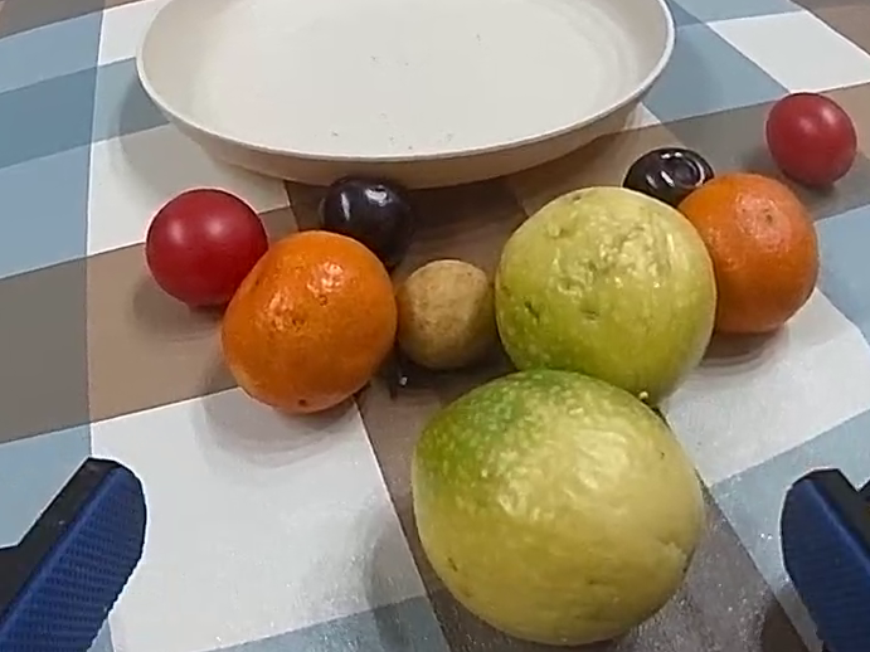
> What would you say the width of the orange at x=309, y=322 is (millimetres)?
About 34 mm
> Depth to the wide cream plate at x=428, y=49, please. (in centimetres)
About 30 cm
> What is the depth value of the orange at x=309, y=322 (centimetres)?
About 16 cm
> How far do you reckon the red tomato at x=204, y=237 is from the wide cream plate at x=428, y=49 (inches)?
About 6 in
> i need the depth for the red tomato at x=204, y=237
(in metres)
About 0.19 m
